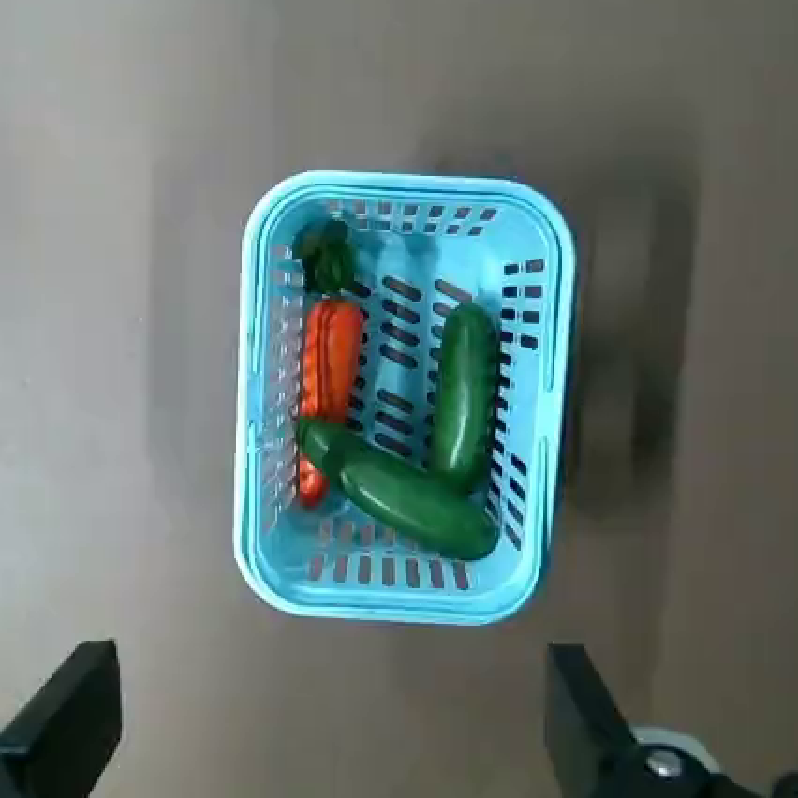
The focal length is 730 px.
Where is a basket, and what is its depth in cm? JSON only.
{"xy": [439, 242], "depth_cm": 57.1}
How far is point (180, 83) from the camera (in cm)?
56.4
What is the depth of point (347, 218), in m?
0.506
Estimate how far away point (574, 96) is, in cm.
56.2
